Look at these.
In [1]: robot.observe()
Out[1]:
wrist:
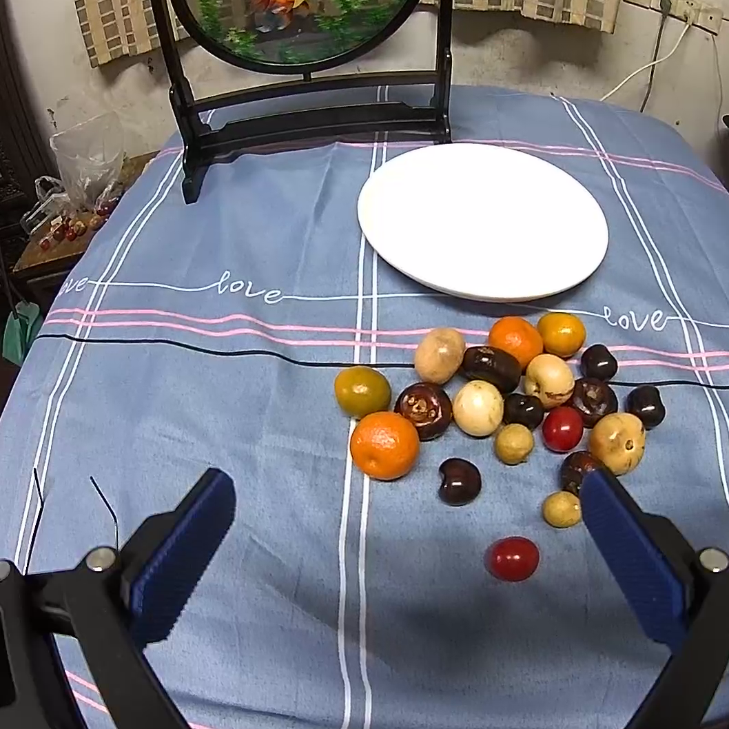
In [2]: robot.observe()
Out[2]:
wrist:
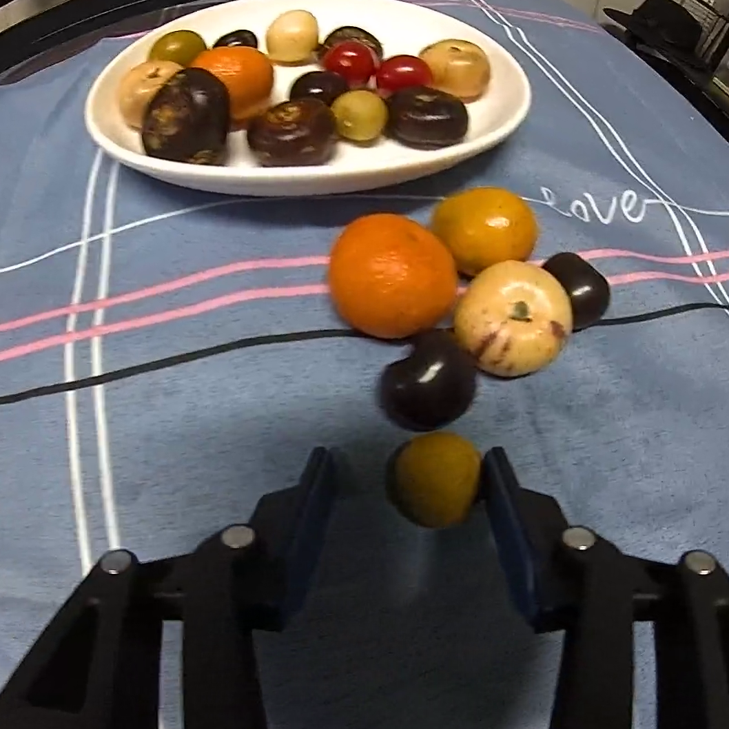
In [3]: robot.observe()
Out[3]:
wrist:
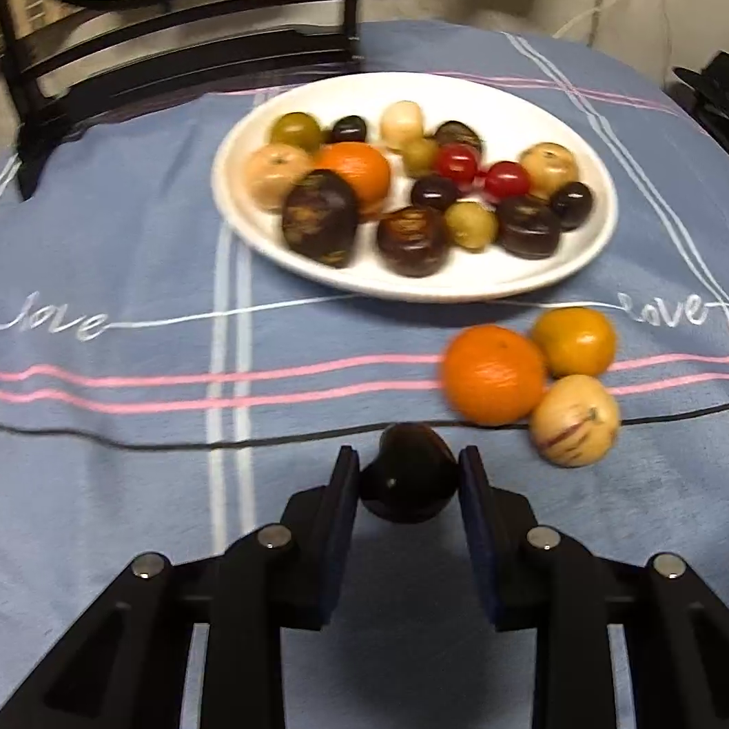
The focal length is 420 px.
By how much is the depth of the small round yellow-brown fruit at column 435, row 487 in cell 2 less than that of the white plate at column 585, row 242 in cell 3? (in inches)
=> 4.5 inches.
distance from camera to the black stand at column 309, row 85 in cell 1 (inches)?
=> Approx. 17.6 inches.
